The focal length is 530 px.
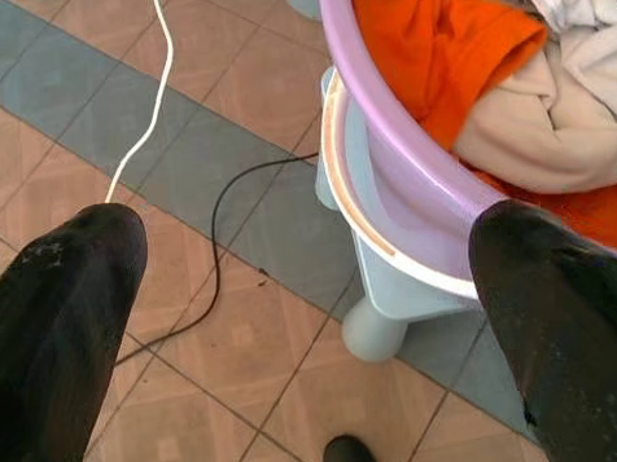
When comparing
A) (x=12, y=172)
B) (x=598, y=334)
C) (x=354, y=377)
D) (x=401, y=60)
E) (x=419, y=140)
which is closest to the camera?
(x=598, y=334)

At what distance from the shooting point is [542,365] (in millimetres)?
80

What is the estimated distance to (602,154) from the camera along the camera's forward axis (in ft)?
0.859

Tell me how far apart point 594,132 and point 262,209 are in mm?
627

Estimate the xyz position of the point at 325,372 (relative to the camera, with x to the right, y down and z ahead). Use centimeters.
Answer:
(2.3, 20.6, 77.8)

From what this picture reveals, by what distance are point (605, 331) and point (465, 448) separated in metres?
0.749

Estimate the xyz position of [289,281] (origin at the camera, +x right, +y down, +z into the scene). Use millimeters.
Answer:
(-32, 78, 818)

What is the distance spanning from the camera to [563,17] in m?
0.275

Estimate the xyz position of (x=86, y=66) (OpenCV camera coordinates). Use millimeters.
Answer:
(-415, -306, 925)

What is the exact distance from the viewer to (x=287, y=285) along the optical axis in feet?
2.680

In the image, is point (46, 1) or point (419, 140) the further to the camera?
point (46, 1)

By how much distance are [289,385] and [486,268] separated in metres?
0.715

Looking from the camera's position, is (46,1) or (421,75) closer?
(421,75)

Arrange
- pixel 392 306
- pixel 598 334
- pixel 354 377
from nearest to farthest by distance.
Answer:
1. pixel 598 334
2. pixel 392 306
3. pixel 354 377

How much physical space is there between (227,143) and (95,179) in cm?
24.0

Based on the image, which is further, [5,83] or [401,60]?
[5,83]

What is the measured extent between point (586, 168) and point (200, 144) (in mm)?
707

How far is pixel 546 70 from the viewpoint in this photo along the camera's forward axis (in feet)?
0.920

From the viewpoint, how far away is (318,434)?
2.482 feet

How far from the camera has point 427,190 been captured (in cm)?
21.8

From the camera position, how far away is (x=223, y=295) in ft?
2.684

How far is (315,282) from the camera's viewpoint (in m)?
0.815

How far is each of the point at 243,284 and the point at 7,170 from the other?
1.575ft
